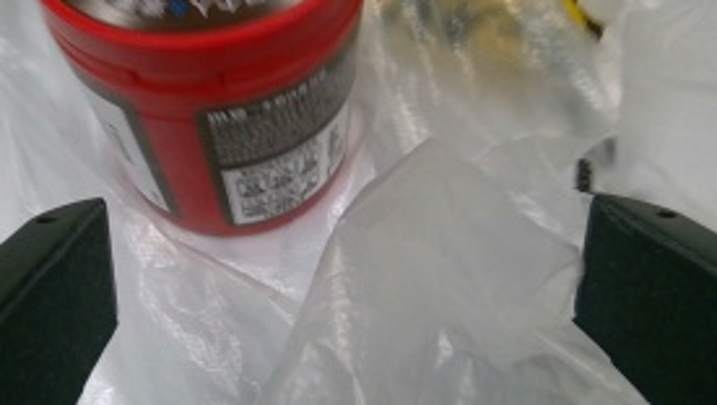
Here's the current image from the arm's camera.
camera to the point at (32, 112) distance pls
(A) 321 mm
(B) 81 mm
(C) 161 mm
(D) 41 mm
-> C
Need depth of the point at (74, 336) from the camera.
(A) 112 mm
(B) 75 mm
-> B
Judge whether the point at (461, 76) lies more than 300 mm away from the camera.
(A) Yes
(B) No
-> B
